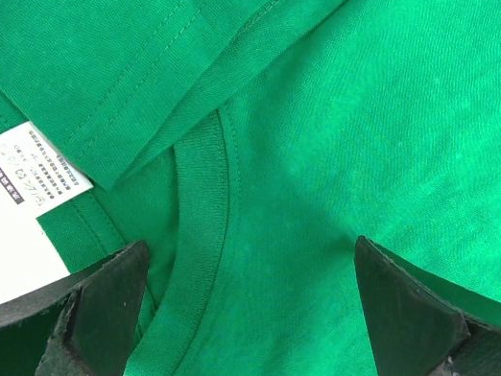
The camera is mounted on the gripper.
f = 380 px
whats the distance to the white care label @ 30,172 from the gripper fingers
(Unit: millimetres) Around 87 millimetres to the white care label @ 30,172.
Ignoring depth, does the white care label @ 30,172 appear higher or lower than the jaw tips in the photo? The white care label @ 30,172 is higher in the photo.
